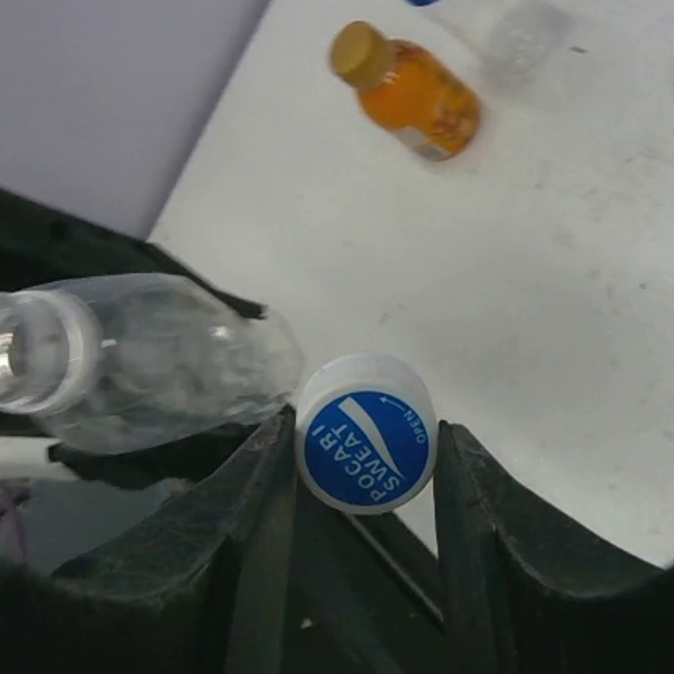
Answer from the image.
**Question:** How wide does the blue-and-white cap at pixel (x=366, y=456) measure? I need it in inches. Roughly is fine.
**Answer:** 1

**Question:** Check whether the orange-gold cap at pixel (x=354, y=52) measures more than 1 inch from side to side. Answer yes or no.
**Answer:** yes

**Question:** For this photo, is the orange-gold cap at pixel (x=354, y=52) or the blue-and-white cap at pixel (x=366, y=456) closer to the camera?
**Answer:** blue-and-white cap

